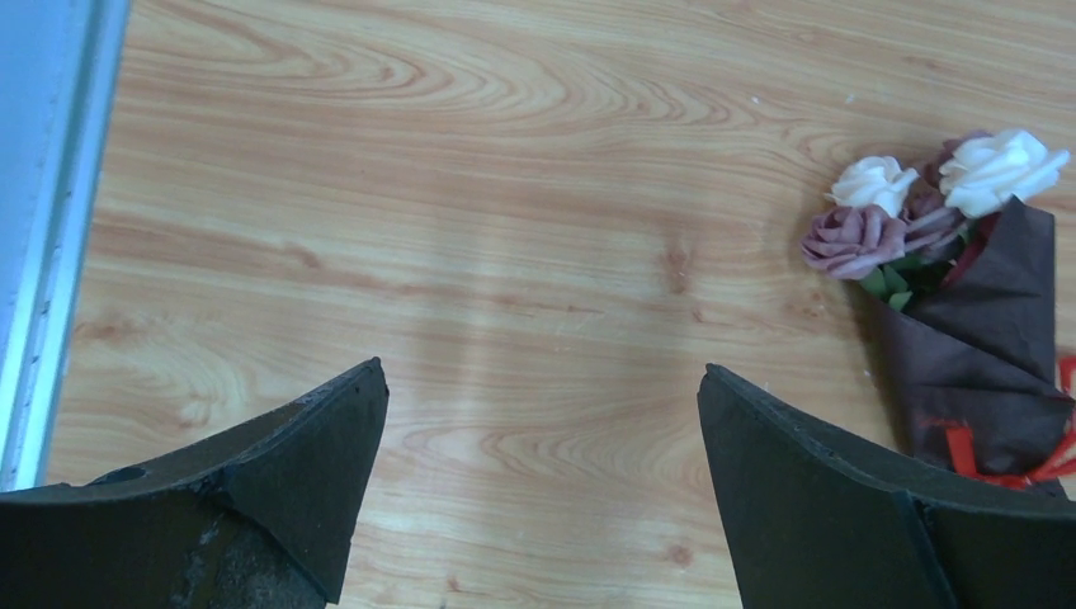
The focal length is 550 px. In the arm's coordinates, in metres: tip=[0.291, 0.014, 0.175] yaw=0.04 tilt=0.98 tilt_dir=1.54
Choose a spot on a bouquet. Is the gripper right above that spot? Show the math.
Bouquet: pixel (931, 234)
Going straight down, the gripper lands at: (512, 363)
Gap right in the picture: about 0.230 m
Gap up in the picture: about 0.074 m
Picture right, in the arm's axes = (cos(yaw), sin(yaw)) = (cos(0.04), sin(0.04)) = (0.999, 0.040)
Picture up, in the arm's axes = (-sin(yaw), cos(yaw)) = (-0.040, 0.999)
Move = gap right * picture right + gap up * picture up = 0.230 * (0.999, 0.040) + 0.074 * (-0.040, 0.999) = (0.227, 0.083) m
New position = tip + move = (0.291, 0.014) + (0.227, 0.083) = (0.518, 0.097) m
Distance to move = sqrt(0.227^2 + 0.083^2) = 0.242 m
Lined up (within 0.02 m)? 0.242 >= 0.02, so no
